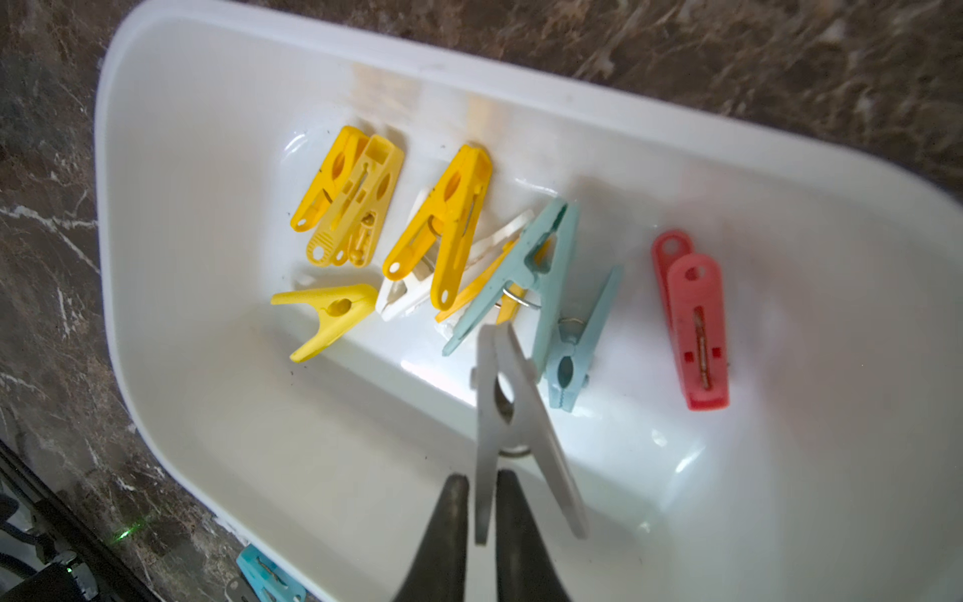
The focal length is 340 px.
Sliding the storage box at <261, 442> straight sideways out of the frame, which way is the shorter trip, right or left?
1) left 2) right
1

Panning which way, right or left, would be sensible if you want the storage box at <261, 442> centred in the shot?
1) right 2) left
2

